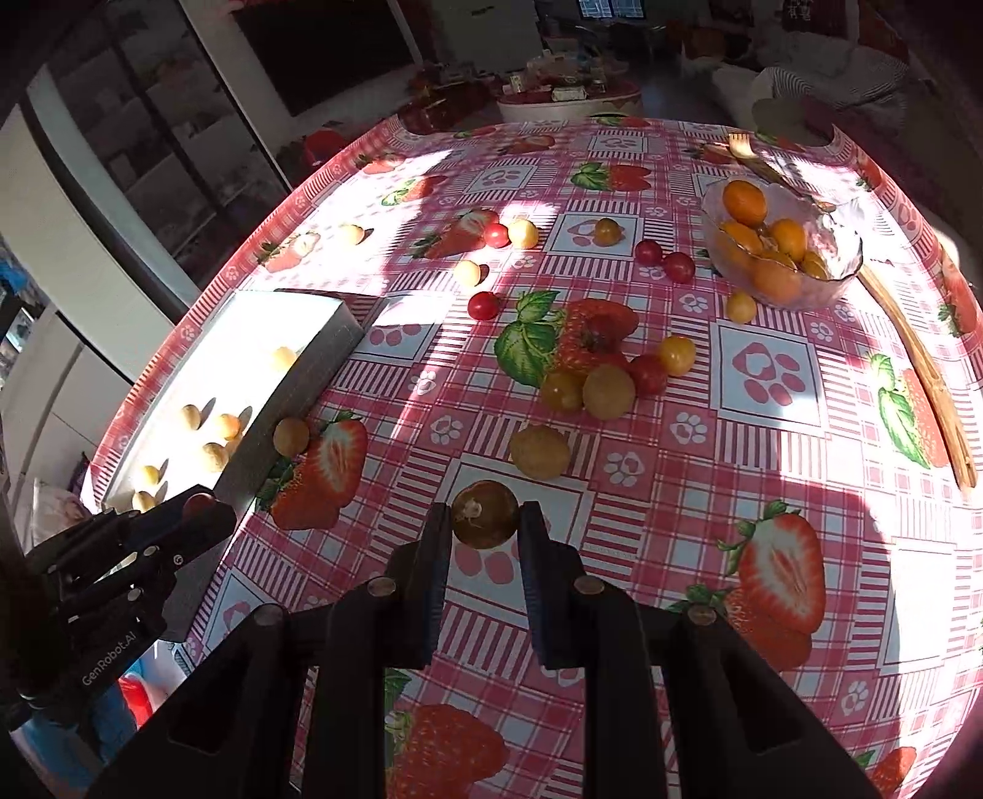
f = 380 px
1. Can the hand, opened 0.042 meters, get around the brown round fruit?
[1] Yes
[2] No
[1] Yes
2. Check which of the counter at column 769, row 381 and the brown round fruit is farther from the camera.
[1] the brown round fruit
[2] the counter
[2] the counter
